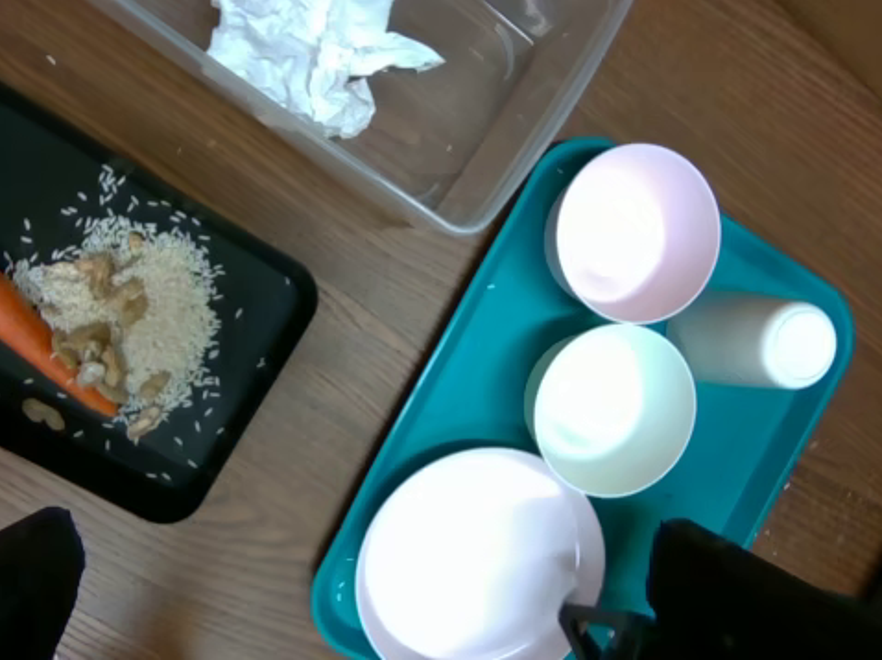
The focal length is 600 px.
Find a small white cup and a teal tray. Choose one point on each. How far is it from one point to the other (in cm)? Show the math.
Small white cup: at (609, 389), depth ≈ 43.8 cm
Teal tray: at (519, 316), depth ≈ 44.0 cm
Difference across the image ≈ 8.5 cm
Depth difference = 44.0 − 43.8 = 0.2 cm
Straight-line distance = √(difference across the image² + depth difference²) = √(8.5² + 0.2²) = 8.5 cm
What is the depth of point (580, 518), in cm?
45.0
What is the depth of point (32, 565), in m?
0.082
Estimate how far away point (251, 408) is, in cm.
41.1
